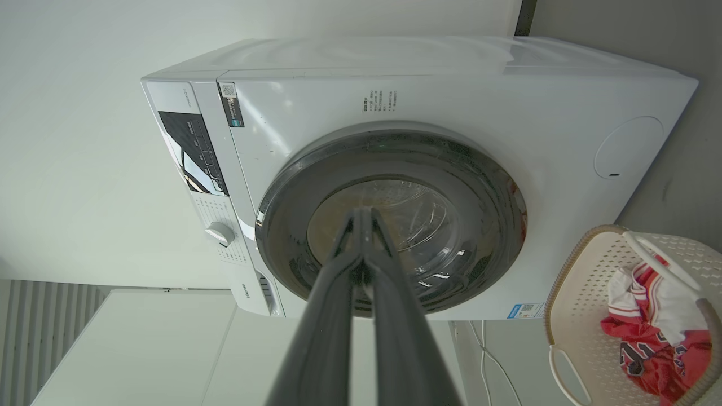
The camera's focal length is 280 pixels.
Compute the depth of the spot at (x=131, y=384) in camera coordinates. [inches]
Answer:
46.9 inches
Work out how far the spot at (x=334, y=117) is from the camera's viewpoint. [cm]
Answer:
40.8 centimeters
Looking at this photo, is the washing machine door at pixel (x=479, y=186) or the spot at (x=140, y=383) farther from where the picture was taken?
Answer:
the spot at (x=140, y=383)
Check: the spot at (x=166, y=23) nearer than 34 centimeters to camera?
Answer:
no
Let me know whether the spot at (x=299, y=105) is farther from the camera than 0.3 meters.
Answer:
yes
